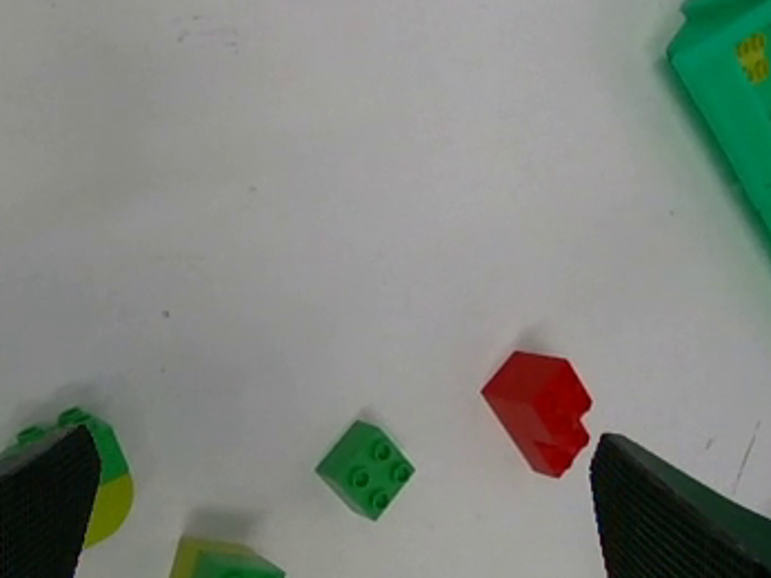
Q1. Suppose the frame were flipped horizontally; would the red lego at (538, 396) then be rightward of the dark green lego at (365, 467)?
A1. no

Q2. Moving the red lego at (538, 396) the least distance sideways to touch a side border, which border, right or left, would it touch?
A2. right

